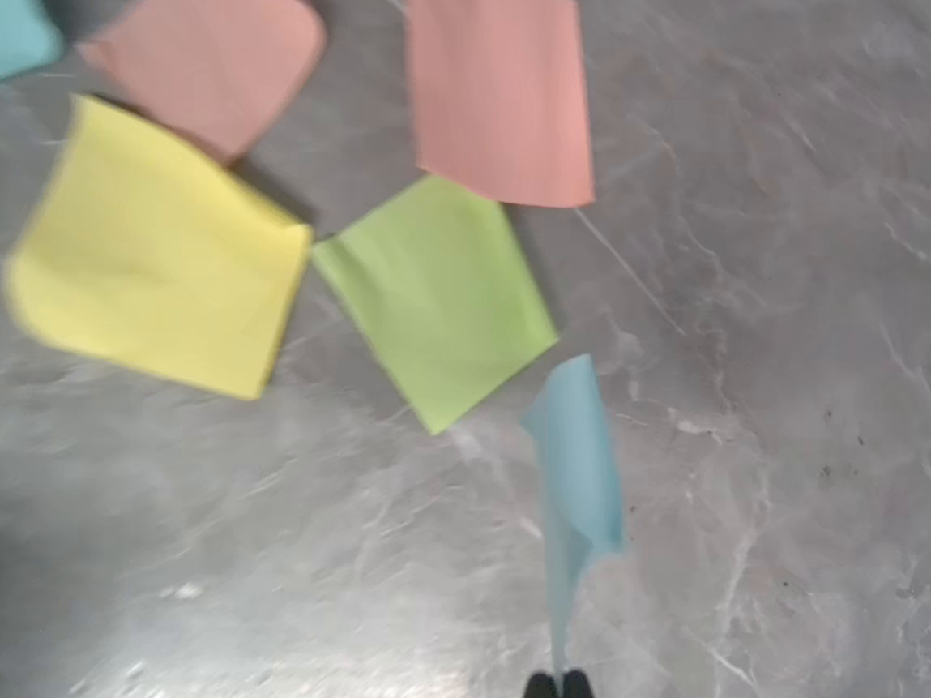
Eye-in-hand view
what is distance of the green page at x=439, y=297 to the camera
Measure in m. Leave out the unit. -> 0.201
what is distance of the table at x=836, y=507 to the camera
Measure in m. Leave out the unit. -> 0.246
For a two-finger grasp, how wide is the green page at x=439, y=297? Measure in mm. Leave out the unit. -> 65
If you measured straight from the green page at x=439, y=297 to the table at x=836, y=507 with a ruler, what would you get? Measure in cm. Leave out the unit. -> 19.4
